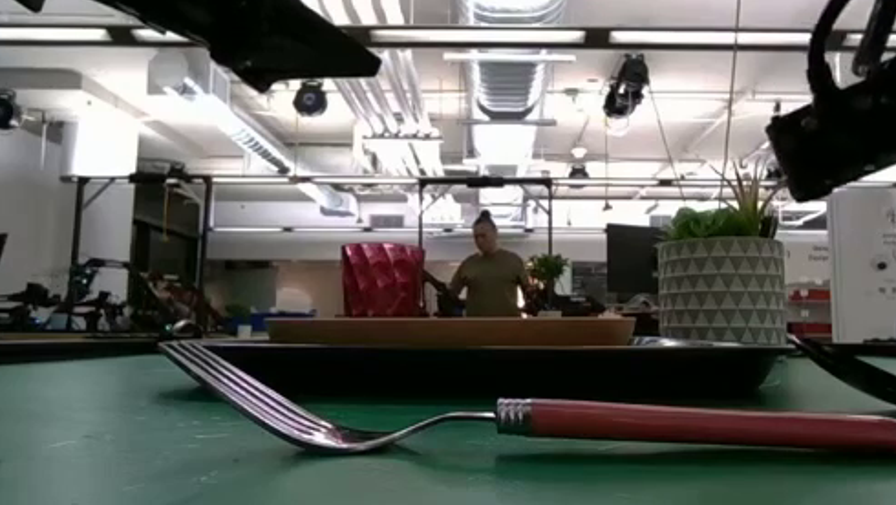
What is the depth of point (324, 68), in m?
0.374
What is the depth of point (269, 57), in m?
0.353
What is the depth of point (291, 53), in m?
0.360
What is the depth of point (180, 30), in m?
0.359
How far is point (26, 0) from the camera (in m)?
0.354
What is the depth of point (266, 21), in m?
0.347
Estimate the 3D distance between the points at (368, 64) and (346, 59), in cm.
1.4
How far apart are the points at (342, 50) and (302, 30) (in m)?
0.026
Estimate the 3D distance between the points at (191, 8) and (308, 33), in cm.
8.8
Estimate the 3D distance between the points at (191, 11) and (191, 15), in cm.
0.9
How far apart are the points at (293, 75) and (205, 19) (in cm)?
10.1
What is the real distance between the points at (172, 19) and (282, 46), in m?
0.065
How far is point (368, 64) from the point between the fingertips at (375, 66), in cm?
0.7
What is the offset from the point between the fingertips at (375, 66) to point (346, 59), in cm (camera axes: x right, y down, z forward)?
-1.6, -0.1, -1.2
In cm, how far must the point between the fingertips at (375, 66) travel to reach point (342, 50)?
2.3
